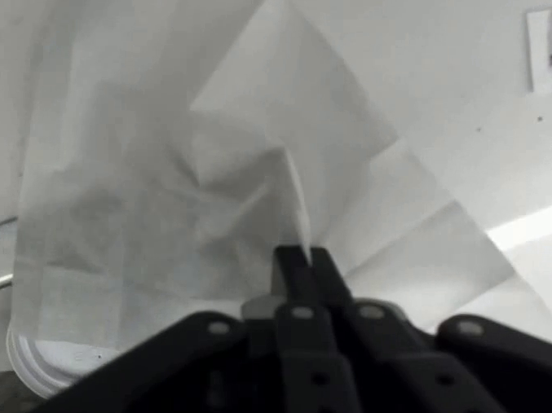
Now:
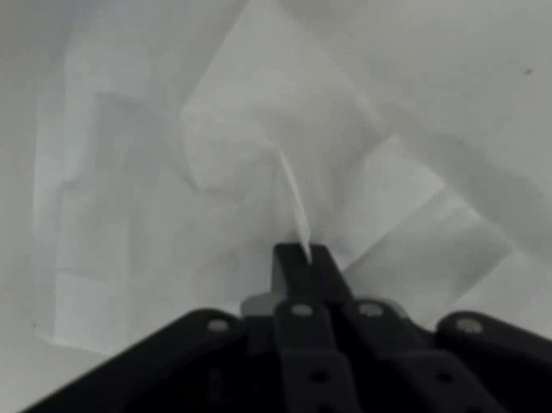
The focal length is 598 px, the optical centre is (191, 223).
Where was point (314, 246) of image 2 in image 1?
moved
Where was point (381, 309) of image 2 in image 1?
on the gripper
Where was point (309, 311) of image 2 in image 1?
on the gripper
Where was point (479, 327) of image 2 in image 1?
on the gripper
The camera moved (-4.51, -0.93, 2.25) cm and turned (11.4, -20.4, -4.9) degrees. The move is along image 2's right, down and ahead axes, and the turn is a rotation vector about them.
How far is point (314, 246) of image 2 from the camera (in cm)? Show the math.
In image 1: it moved, so can't triangulate
Estimated depth ~ 16.5 cm
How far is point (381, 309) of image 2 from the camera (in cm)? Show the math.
In image 1: it moves with the camera, so can't triangulate
Estimated depth ~ 12.9 cm
